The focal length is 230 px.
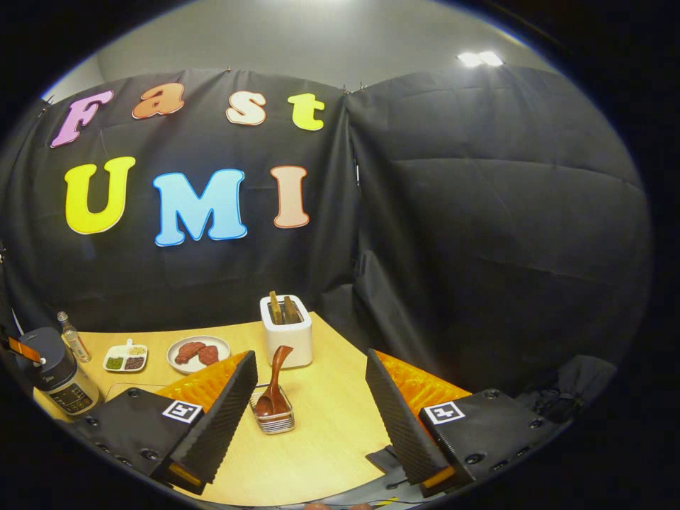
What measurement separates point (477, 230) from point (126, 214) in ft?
4.104

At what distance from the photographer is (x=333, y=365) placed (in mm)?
549

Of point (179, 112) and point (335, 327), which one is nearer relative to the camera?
point (179, 112)

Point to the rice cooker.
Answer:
(61,380)

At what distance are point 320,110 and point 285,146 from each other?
0.382 meters

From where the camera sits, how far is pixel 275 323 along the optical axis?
1.713 feet

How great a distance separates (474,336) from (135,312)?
1291mm

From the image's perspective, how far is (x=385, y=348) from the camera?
94.6cm

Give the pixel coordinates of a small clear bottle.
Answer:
(71,336)

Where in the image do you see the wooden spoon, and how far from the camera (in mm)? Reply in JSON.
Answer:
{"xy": [277, 375], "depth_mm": 359}

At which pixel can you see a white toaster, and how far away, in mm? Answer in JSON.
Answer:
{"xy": [287, 329], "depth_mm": 504}

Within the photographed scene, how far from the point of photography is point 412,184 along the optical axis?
2.863 ft

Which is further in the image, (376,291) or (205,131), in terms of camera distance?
(376,291)

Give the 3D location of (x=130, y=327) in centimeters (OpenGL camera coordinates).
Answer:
(-80.8, -32.3, -55.4)

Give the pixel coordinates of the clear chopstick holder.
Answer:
(274, 421)

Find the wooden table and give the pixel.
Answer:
(319, 453)

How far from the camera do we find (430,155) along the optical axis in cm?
79.3

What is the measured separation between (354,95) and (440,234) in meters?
1.067

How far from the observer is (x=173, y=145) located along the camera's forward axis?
59.3 centimetres

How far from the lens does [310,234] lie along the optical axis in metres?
1.036

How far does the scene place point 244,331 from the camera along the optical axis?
714mm

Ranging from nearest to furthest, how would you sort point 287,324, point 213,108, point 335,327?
point 287,324
point 213,108
point 335,327

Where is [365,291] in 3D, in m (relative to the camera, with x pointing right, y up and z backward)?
(0.120, -0.193, -1.051)
